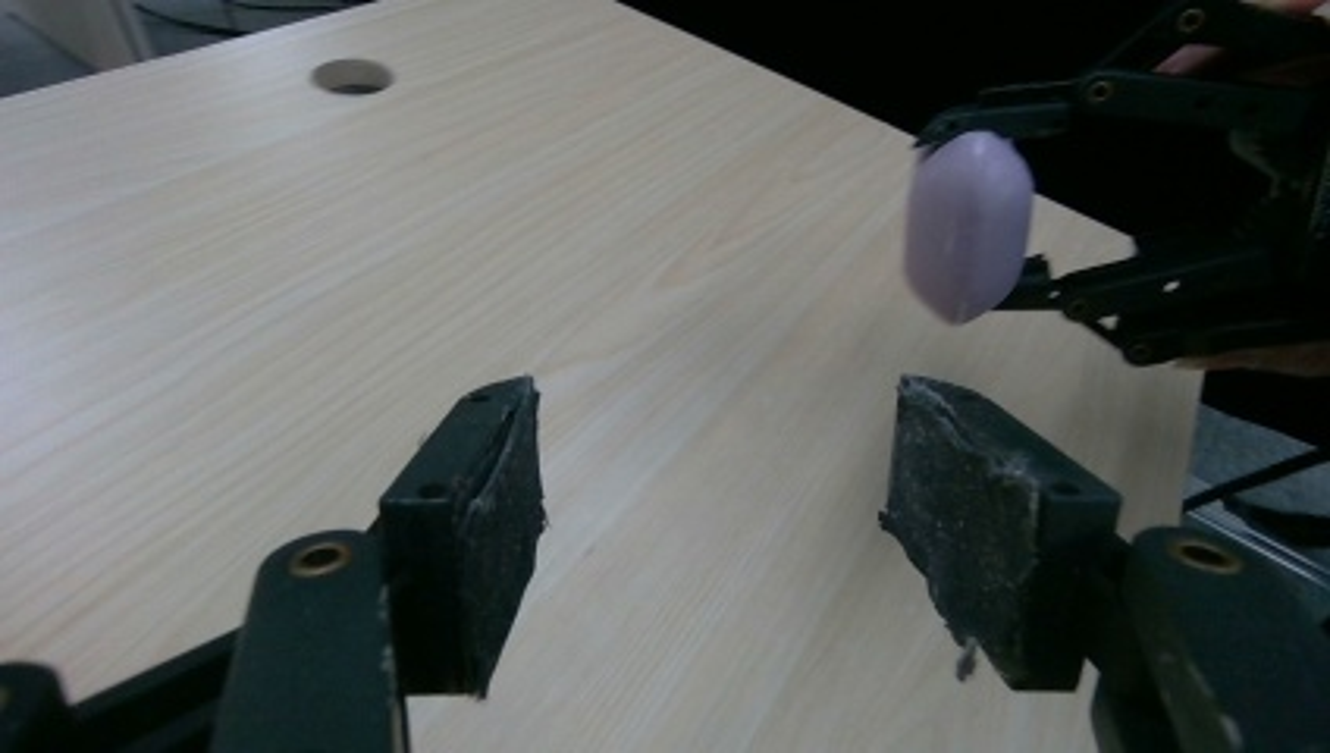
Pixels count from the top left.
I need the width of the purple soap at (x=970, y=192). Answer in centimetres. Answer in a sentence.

A gripper closing on the purple soap at (x=970, y=192) needs an opening of about 3.1 centimetres.

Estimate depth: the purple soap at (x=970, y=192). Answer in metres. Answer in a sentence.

From where the picture was taken, the purple soap at (x=970, y=192) is about 0.183 metres away.

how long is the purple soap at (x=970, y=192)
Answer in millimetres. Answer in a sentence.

Measured along its longest side, the purple soap at (x=970, y=192) is about 52 millimetres.

